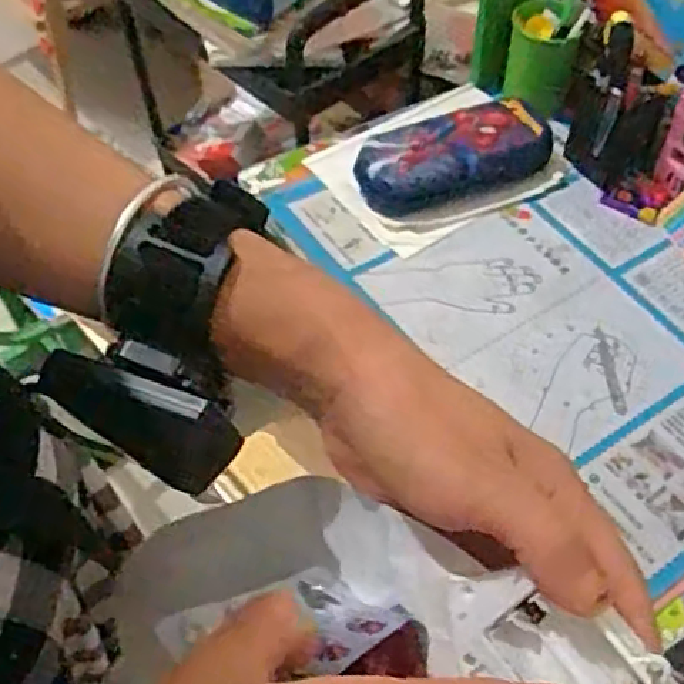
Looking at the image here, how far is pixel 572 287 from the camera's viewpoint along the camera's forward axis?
2.840 feet

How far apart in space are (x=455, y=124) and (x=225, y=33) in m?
0.28

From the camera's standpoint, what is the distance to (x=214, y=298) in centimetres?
28.4

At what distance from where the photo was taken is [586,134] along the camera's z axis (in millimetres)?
960

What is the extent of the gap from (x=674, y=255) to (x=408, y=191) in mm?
298

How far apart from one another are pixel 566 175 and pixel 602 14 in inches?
6.77

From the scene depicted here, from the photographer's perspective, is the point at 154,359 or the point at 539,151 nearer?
the point at 154,359

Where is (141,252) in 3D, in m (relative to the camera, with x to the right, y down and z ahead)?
(-0.065, -0.028, 0.288)

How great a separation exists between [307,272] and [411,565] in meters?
0.11

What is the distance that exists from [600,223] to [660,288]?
108 mm

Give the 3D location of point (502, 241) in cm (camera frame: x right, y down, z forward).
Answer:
(17.7, -10.8, 90.8)

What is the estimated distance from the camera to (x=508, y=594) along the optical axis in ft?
0.84

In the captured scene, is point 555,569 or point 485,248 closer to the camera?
point 555,569

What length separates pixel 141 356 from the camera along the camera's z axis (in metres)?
0.30

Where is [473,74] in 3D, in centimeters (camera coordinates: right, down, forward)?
(16.7, -32.5, 106.0)

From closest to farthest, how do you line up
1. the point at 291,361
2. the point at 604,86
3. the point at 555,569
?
the point at 555,569 < the point at 291,361 < the point at 604,86

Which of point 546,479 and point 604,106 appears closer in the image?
point 546,479

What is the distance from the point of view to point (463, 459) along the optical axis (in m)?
0.25

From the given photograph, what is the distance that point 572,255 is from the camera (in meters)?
0.89

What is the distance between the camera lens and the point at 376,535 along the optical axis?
298mm

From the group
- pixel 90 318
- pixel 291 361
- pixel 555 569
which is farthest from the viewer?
pixel 90 318

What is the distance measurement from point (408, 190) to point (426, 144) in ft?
0.18

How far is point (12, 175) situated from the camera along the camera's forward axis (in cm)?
29.5
